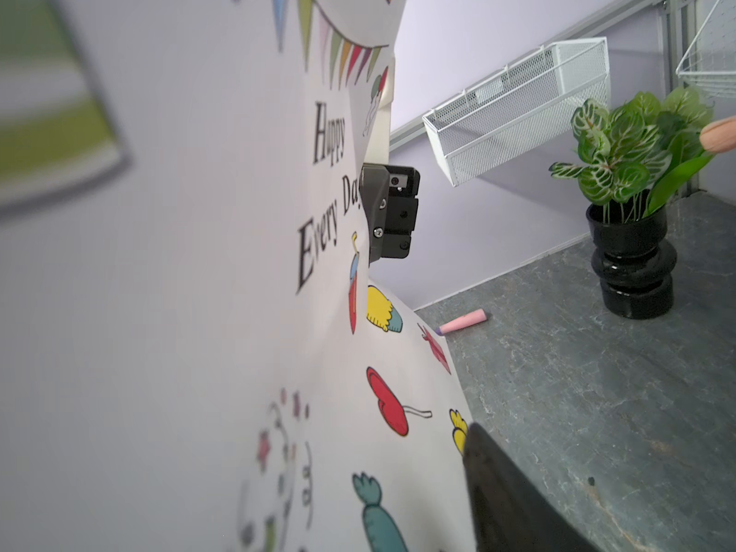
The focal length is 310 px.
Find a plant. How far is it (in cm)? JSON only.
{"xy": [640, 148], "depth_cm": 38.4}
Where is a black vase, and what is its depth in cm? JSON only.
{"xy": [634, 257], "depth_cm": 46.2}
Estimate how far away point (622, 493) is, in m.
0.364
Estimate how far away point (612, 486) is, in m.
0.373
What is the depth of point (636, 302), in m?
0.492
